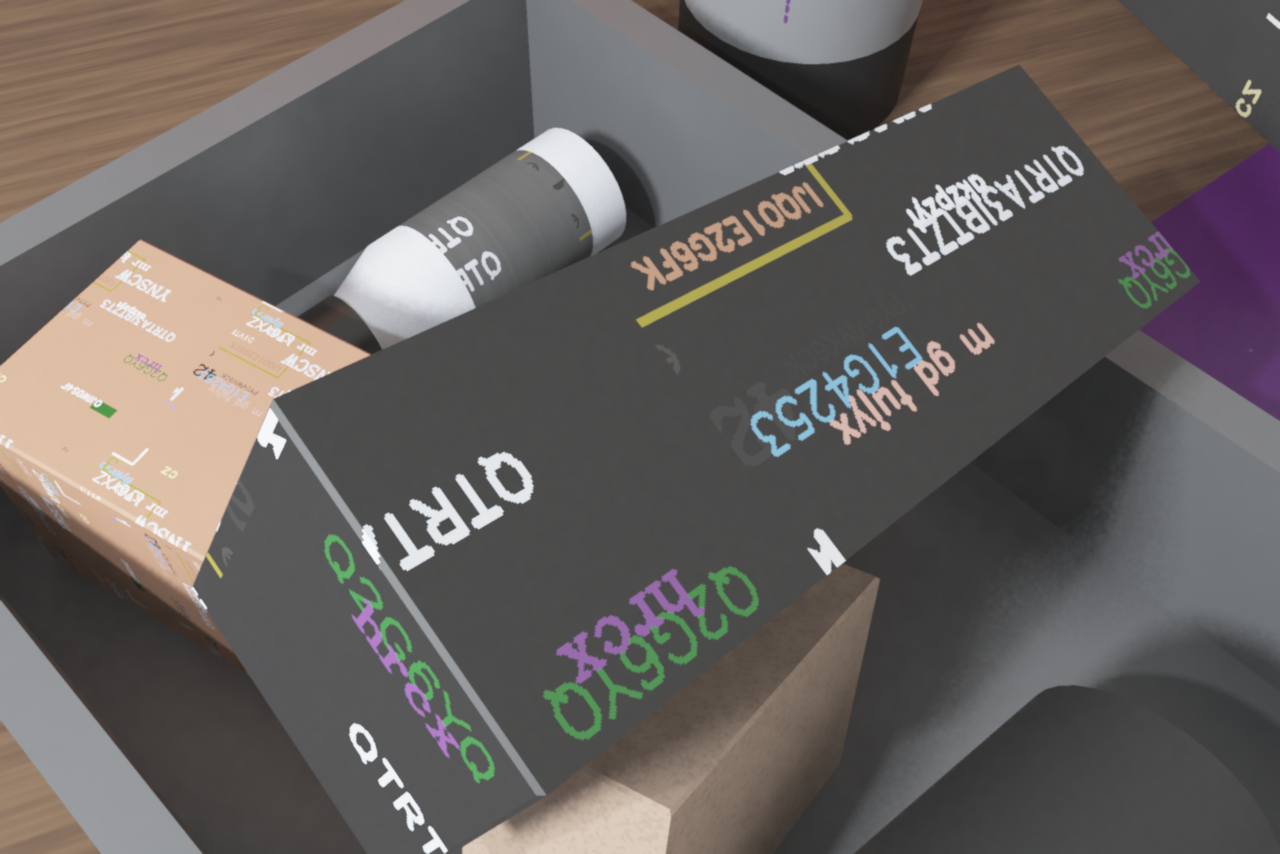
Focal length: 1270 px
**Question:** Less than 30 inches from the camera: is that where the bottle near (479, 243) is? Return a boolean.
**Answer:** true

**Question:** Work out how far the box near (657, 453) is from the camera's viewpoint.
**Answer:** 7.8 inches

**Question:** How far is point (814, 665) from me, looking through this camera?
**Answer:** 10.8 inches

